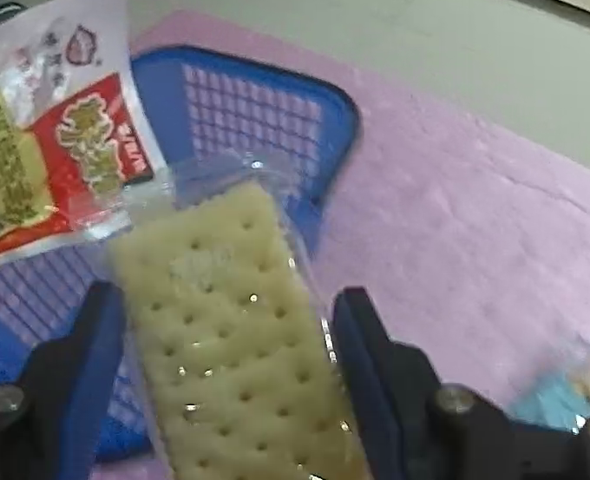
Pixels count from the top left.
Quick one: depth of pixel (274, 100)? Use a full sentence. The estimated depth of pixel (274, 100) from the camera is 31.5 centimeters.
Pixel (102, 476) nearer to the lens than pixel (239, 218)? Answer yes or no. No.
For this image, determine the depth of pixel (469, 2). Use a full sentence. Looking through the camera, pixel (469, 2) is about 130.3 centimeters away.
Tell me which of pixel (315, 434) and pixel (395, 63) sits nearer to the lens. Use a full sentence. Between pixel (315, 434) and pixel (395, 63), the one closer to the camera is pixel (315, 434).
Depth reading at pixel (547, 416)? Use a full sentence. Pixel (547, 416) appears at a camera distance of 26.7 centimeters.
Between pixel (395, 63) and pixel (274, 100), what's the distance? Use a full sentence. The distance of pixel (395, 63) from pixel (274, 100) is about 93.9 centimeters.
